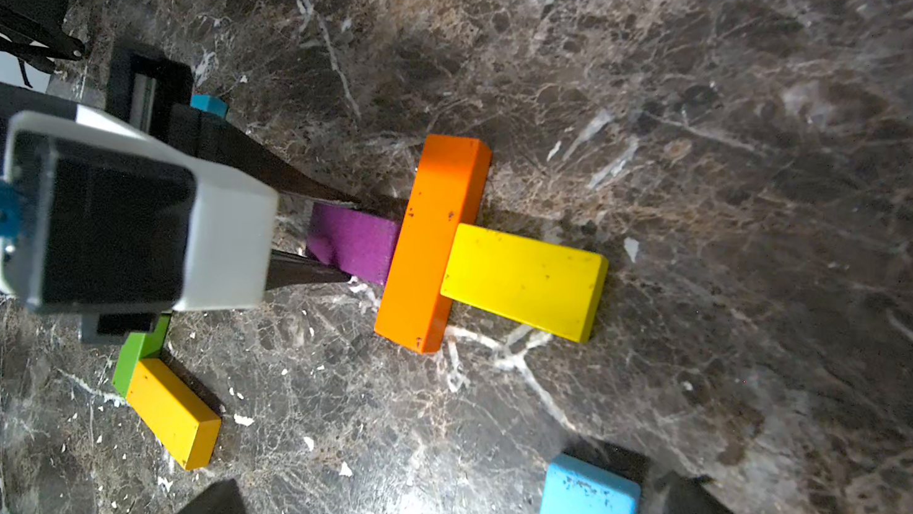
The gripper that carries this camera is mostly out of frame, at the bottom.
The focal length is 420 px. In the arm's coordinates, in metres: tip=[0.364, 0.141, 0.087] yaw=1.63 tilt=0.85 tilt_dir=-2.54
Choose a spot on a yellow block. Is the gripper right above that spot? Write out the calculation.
Yellow block: pixel (530, 280)
Spot straight below the gripper: (546, 449)
Error right in the picture ≈ 0.002 m
Error up in the picture ≈ 0.058 m
Picture right, in the arm's axes = (cos(yaw), sin(yaw)) = (cos(1.63), sin(1.63)) = (-0.059, 0.998)
Picture up, in the arm's axes = (-sin(yaw), cos(yaw)) = (-0.998, -0.059)
Move = error right × picture right + error up × picture up = 0.002 × (-0.059, 0.998) + 0.058 × (-0.998, -0.059) = (-0.058, -0.001) m
Goal = tip + move = (0.364, 0.141) + (-0.058, -0.001) = (0.306, 0.140) m
Distance to move = √((-0.058)² + (-0.001)²) = 0.058 m
Lined up (within 0.02 m)? 0.058 ≥ 0.02, so no
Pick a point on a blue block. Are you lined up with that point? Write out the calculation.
Blue block: pixel (592, 500)
Spot straight below the gripper: (546, 449)
Error right in the picture ≈ 0.019 m
Error up in the picture ≈ -0.010 m
Picture right, in the arm's axes = (cos(yaw), sin(yaw)) = (cos(1.63), sin(1.63)) = (-0.059, 0.998)
Picture up, in the arm's axes = (-sin(yaw), cos(yaw)) = (-0.998, -0.059)
Move = error right × picture right + error up × picture up = 0.019 × (-0.059, 0.998) + (-0.010) × (-0.998, -0.059) = (0.009, 0.020) m
Goal = tip + move = (0.364, 0.141) + (0.009, 0.020) = (0.373, 0.161) m
Distance to move = √(0.009² + 0.020²) = 0.022 m
Lined up (within 0.02 m)? 0.022 ≥ 0.02, so no
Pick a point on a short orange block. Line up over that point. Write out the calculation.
Short orange block: pixel (456, 159)
Spot straight below the gripper: (546, 449)
Error right in the picture ≈ -0.028 m
Error up in the picture ≈ 0.111 m
Picture right, in the arm's axes = (cos(yaw), sin(yaw)) = (cos(1.63), sin(1.63)) = (-0.059, 0.998)
Picture up, in the arm's axes = (-sin(yaw), cos(yaw)) = (-0.998, -0.059)
Move = error right × picture right + error up × picture up = -0.028 × (-0.059, 0.998) + 0.111 × (-0.998, -0.059) = (-0.109, -0.034) m
Goal = tip + move = (0.364, 0.141) + (-0.109, -0.034) = (0.255, 0.107) m
Distance to move = √((-0.109)² + (-0.034)²) = 0.114 m
Lined up already (within 0.02 m)? 0.114 ≥ 0.02, so no
